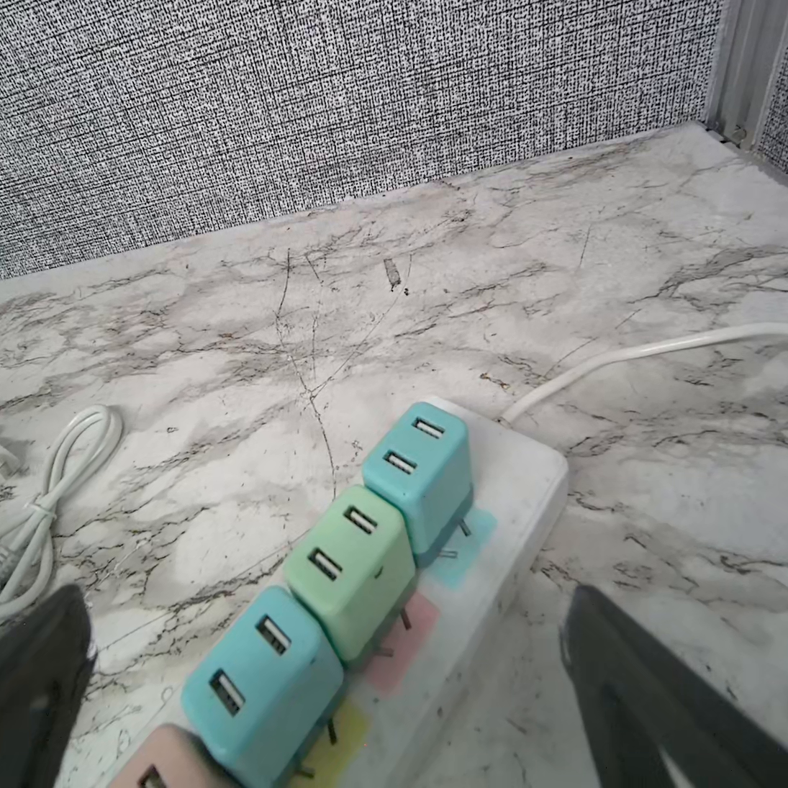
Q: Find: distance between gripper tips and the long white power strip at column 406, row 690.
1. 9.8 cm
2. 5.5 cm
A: 1
